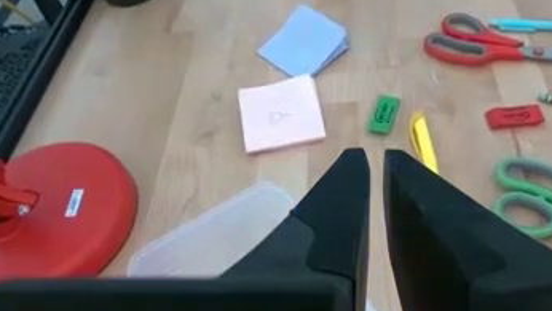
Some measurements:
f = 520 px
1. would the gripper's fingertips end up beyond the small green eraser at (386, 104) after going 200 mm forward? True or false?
false
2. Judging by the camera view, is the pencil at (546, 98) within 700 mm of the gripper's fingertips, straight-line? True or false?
true
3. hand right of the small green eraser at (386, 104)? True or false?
false
